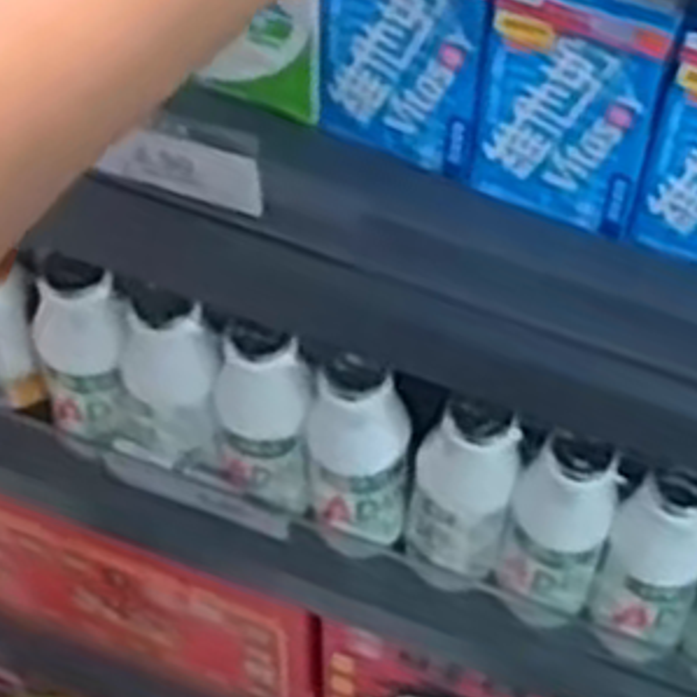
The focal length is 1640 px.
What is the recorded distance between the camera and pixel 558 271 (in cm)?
65.3

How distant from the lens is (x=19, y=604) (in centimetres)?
111.3

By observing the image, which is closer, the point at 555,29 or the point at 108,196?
the point at 555,29

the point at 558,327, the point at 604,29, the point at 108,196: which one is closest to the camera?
the point at 604,29

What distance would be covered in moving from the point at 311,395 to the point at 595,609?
0.186 m

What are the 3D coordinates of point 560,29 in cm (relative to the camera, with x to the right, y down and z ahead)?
(7.4, -11.1, 56.3)

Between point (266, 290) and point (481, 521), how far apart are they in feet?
0.505

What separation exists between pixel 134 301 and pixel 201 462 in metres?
0.109

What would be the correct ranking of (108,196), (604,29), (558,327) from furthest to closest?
(108,196), (558,327), (604,29)

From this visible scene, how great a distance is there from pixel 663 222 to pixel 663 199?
0.013 metres

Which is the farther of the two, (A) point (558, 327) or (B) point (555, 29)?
(A) point (558, 327)

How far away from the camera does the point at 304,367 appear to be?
772 millimetres

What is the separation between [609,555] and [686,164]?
25.1 centimetres

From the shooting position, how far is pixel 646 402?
0.699m

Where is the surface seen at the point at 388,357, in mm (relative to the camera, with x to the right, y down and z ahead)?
(18, 4, 755)

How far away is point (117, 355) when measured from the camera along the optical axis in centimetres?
81.1

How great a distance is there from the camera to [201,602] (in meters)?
1.007

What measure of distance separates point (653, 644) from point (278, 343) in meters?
0.247

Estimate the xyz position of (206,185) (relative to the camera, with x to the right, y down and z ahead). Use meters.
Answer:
(-0.054, -0.062, 0.629)

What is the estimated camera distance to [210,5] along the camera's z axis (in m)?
0.307

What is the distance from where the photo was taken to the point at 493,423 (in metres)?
0.750

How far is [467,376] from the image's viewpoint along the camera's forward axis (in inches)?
29.26

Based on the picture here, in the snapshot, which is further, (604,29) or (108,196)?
(108,196)
